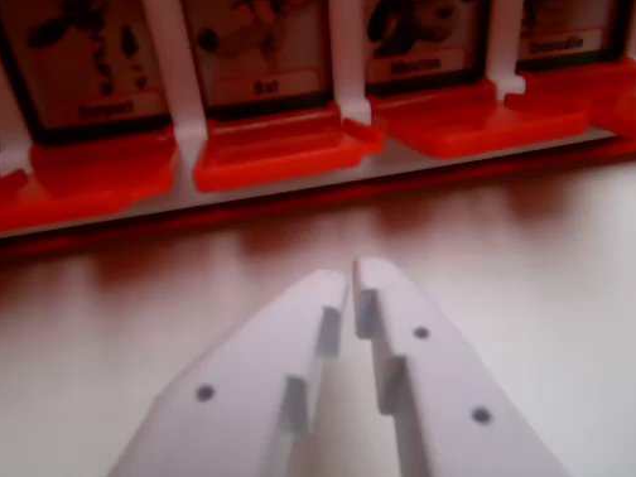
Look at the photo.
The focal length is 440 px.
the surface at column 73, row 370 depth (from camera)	9 centimetres
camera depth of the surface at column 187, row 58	8 centimetres
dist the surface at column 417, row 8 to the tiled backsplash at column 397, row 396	tiled backsplash not found
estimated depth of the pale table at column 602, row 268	10 centimetres
